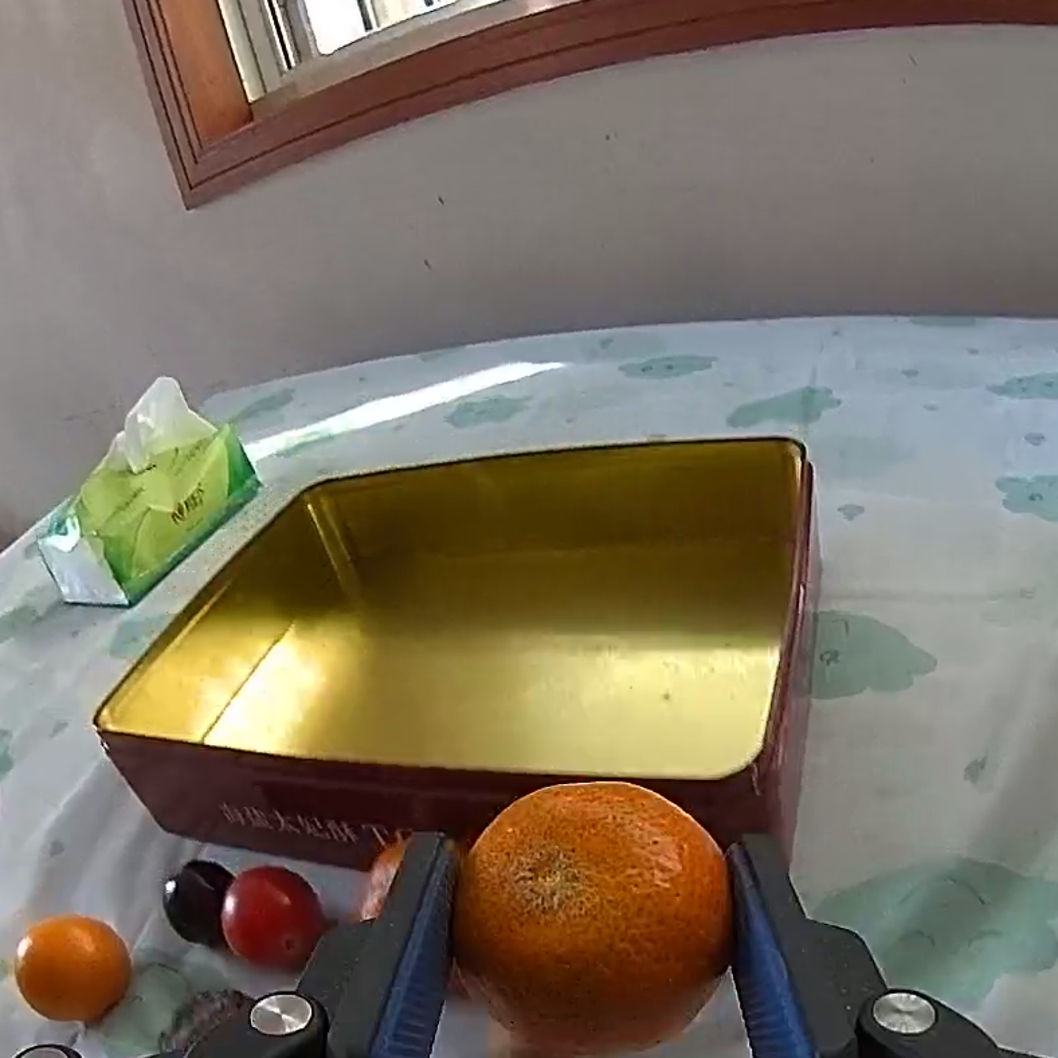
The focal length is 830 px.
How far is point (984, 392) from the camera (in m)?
0.413
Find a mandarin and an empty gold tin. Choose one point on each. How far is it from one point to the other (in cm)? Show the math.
Mandarin: at (591, 916), depth ≈ 10.2 cm
Empty gold tin: at (463, 647), depth ≈ 32.7 cm
Offset across the image ≈ 6.2 cm
Depth offset = 32.7 − 10.2 = 22.5 cm
Straight-line distance = √(offset across the image² + depth offset²) = √(6.2² + 22.5²) = 23.3 cm
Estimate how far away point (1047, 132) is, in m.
0.466
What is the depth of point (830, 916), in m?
0.195
